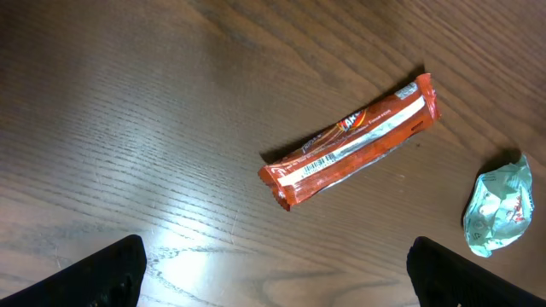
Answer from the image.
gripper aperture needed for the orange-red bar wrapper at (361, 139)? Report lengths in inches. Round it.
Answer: Maybe 2 inches.
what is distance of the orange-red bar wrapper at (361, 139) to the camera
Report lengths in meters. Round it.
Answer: 0.24 meters from the camera.
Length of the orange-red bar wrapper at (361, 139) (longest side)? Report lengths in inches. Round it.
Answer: It's 7 inches long.
